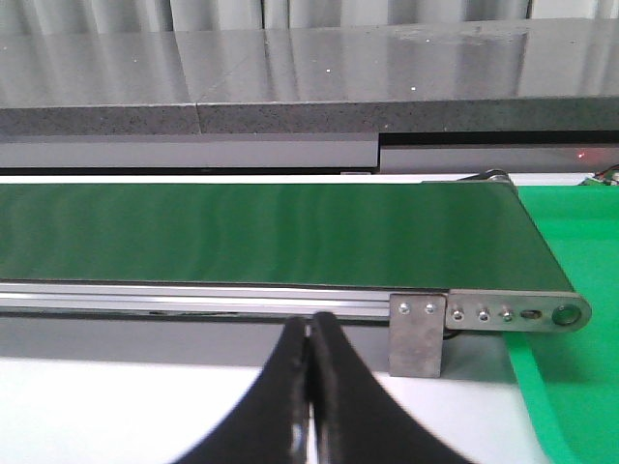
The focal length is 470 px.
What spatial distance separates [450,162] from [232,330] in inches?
14.23

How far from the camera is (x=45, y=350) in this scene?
0.366 metres

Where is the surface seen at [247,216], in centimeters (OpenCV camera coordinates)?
(-5.4, -0.5, 38.6)

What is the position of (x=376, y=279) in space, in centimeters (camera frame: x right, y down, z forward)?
(4.1, 3.7, 30.3)

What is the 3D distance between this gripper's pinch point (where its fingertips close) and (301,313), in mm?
194

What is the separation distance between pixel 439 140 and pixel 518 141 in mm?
95

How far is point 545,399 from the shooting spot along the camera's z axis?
0.263 metres

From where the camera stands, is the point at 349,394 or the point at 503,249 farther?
the point at 503,249

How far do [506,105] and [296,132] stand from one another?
24.3cm

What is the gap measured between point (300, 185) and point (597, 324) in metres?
0.257

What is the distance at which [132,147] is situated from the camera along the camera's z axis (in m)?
0.618

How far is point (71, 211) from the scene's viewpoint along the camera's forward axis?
41.3 centimetres

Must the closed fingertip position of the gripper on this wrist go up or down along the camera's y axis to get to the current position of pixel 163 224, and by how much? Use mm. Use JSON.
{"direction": "up", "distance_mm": 30}

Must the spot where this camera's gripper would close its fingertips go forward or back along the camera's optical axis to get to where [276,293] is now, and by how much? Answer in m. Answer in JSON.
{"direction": "forward", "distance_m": 0.188}

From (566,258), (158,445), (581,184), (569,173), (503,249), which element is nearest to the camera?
(158,445)

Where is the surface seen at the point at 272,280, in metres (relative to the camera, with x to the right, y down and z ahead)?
(-0.027, 0.038, 0.309)

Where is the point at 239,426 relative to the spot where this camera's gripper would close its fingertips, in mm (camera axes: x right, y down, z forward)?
(-12, -2, -47)

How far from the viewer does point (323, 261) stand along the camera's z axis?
1.065 feet

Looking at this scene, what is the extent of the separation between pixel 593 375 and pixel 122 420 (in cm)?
30.5

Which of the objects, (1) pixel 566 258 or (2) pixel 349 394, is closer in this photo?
(2) pixel 349 394

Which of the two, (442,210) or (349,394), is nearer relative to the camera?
(349,394)

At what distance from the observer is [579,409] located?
0.290m

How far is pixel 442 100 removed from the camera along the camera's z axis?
0.543 m

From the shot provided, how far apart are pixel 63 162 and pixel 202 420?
0.470 m

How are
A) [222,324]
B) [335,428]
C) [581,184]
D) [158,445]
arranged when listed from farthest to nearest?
1. [581,184]
2. [222,324]
3. [158,445]
4. [335,428]

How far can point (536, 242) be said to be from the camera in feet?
1.083

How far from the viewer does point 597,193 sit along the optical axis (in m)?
0.466
